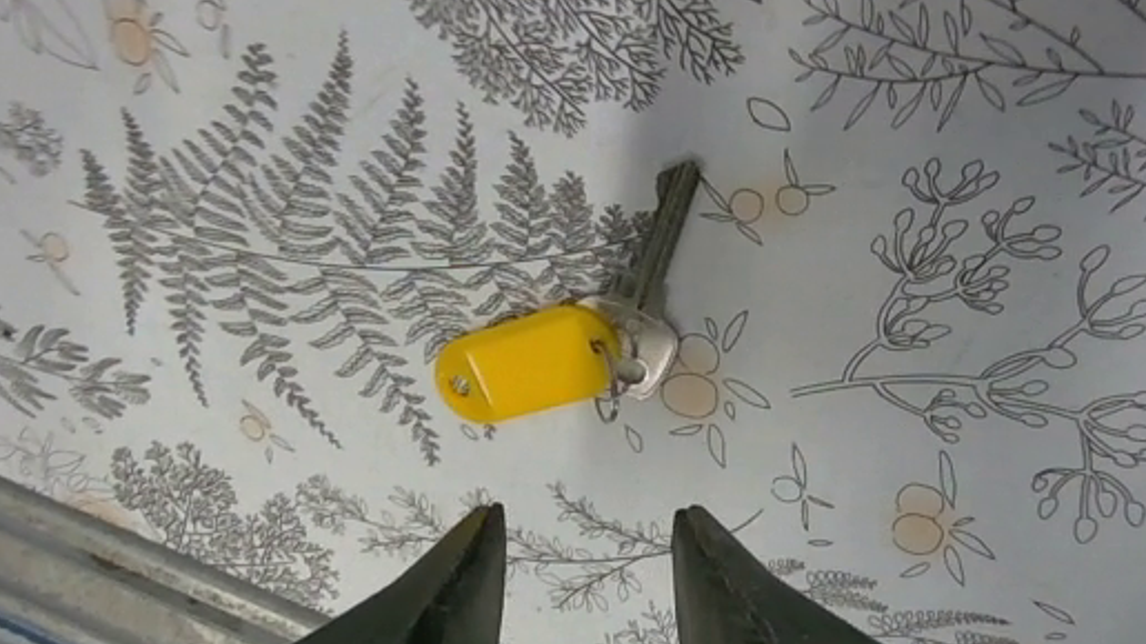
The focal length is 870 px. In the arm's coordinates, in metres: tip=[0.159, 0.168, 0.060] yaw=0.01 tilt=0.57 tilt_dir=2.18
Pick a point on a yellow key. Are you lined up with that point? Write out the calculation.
Yellow key: pixel (529, 363)
Where the gripper would land: (673, 408)
Gap right in the picture ≈ -0.033 m
Gap up in the picture ≈ 0.008 m
Picture right, in the arm's axes = (cos(yaw), sin(yaw)) = (cos(0.01), sin(0.01)) = (1.000, 0.010)
Picture up, in the arm's axes = (-sin(yaw), cos(yaw)) = (-0.010, 1.000)
Move = gap right × picture right + gap up × picture up = -0.033 × (1.000, 0.010) + 0.008 × (-0.010, 1.000) = (-0.033, 0.008) m
New position = tip + move = (0.159, 0.168) + (-0.033, 0.008) = (0.126, 0.176) m
Distance to move = √((-0.033)² + 0.008²) = 0.034 m
Lined up (within 0.02 m)? 0.034 ≥ 0.02, so no
